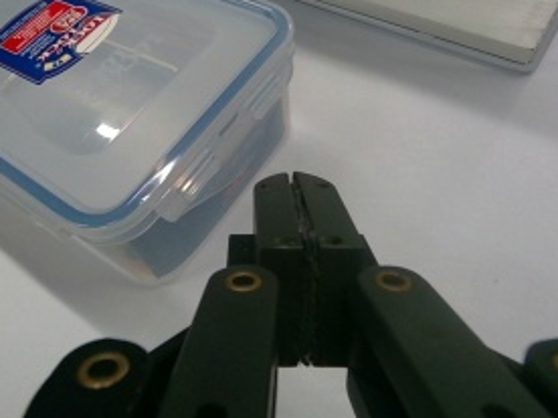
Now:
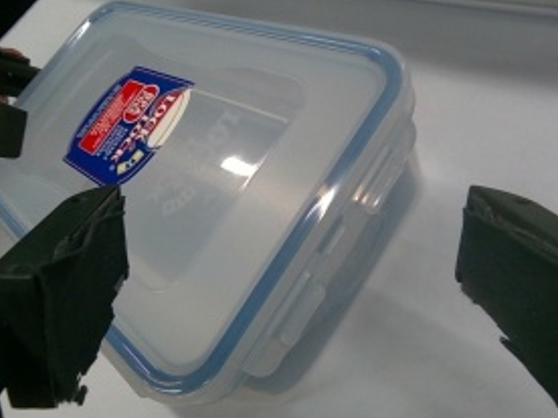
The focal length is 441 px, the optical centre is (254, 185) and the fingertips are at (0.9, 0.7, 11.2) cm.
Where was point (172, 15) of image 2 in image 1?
out of view
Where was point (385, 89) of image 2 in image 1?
[274, 36]
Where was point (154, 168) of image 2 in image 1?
[81, 69]
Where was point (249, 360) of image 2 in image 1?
[160, 204]
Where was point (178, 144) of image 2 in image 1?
[104, 54]
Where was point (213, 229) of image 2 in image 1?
[135, 113]
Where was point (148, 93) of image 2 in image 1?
[76, 13]
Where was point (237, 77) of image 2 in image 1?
[159, 12]
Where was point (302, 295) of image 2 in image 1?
[202, 165]
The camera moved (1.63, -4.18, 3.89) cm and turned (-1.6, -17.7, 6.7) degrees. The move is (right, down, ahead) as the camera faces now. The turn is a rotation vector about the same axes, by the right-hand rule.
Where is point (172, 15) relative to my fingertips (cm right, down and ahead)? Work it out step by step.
Same point in image 1: out of view, so can't triangulate
Depth by eye ~ 19.9 cm
Right of the camera = (x - centre x) * depth / focal length = (172 - 254) * 19.9 / 441 = -3.7 cm
Down from the camera = (y - centre y) * depth / focal length = (15 - 185) * 19.9 / 441 = -7.7 cm
Offset = (right, down, depth) - fingertips = (-3.7, -7.7, 19.9) - (0.9, 0.7, 11.2) = (-4.6, -8.4, 8.7) cm
Is that point where the fingertips would close? no
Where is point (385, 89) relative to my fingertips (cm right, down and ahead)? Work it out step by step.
Same point in image 1: (274, 36)
Lens distortion: small
With the camera's turn undone = (274, 36) rotated by (1.6, 17.7, -6.7) degrees = (398, 3)
Shift in y = 3 - 89 = -86 px
Pixels from centre = 3 - 185 = -182 px
Depth = (focal length * move down - pixels from centre * move ahead) / shift = (441 * (-4.18) - (-182) * 3.89) / (-86) = (-1843.38 - (-707.98)) / (-86) = -1135.4 / (-86) = 13.2 cm
Right of the camera = (x - centre x) * depth / focal length = (385 - 254) * 13.2 / 441 = 3.9 cm
Down from the camera = (y - centre y) * depth / focal length = (89 - 185) * 13.2 / 441 = -2.9 cm
Offset = (right, down, depth) - fingertips = (3.9, -2.9, 13.2) - (0.9, 0.7, 11.2) = (3.0, -3.6, 2.0) cm
Is that point where the fingertips would close? no
